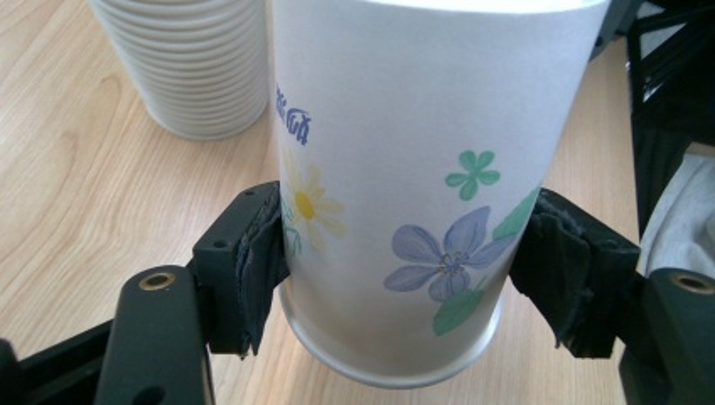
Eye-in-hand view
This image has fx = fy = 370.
distance from camera to the worktop at [76, 194]? Tell me briefly.

Depth: 0.187 m.

Which is closer to the camera if you compare the cup at [413, 184] and the spot at pixel [253, 211]? Tell me briefly.

Closer: the cup at [413, 184]

Estimate how far from the lens the spot at pixel [287, 51] is. Tell me briefly.

It's 0.060 m away.

Along the viewing direction, how far away is the spot at pixel [499, 272]? Tell me briefly.

0.082 m or so.

What's the range from the camera to the spot at pixel [651, 226]? Tell me briefly.

Its depth is about 0.267 m.

